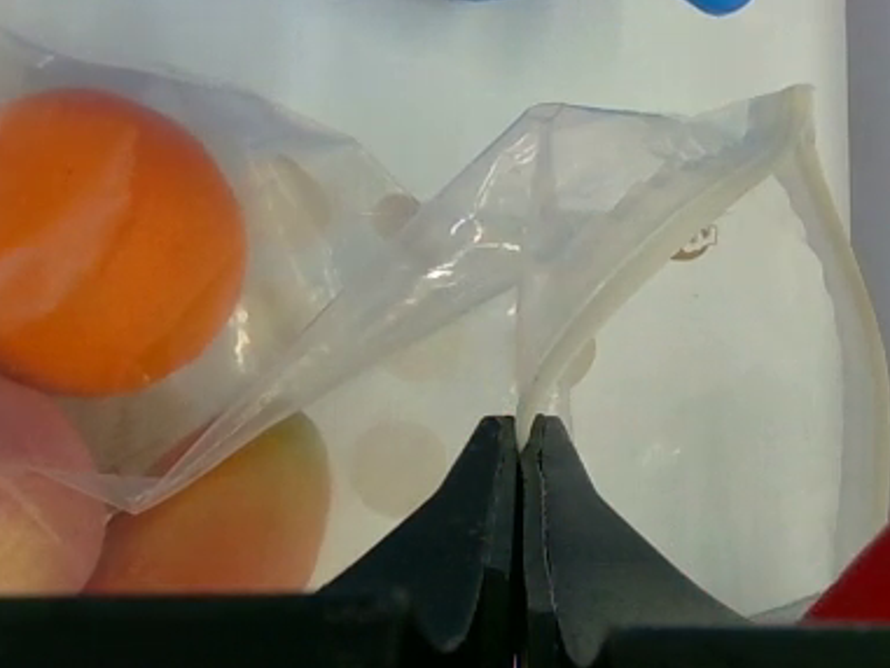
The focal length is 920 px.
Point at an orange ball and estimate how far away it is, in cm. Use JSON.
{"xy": [78, 246], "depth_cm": 22.4}
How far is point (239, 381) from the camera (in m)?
0.290
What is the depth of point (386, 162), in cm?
35.9
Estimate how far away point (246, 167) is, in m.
0.309
